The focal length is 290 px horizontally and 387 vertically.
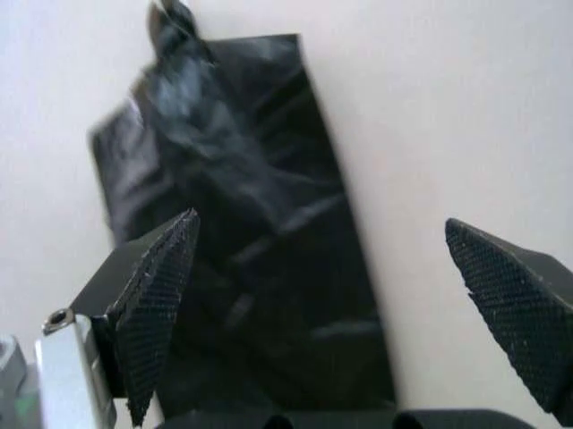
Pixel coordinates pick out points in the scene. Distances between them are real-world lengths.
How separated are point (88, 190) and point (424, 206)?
0.52 metres

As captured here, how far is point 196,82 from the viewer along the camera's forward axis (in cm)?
35.9

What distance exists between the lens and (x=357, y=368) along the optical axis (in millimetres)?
363

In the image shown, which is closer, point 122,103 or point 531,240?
point 531,240

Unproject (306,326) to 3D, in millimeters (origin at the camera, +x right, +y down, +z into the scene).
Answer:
(30, 106, 374)

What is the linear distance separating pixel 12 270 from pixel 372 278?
2.148 feet

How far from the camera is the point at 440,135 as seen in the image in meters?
0.34

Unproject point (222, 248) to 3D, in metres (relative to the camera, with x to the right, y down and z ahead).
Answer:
(-0.080, 0.032, 0.383)

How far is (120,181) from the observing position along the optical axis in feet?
1.30

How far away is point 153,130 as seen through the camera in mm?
372

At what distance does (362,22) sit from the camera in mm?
350

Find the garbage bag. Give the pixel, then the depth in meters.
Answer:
(252, 251), 0.378 meters

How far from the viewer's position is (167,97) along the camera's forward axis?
36.3 centimetres

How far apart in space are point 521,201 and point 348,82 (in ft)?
0.73

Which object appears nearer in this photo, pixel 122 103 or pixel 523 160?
pixel 523 160

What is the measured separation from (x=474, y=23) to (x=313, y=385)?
37.4 centimetres

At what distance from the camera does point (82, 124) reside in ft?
1.54
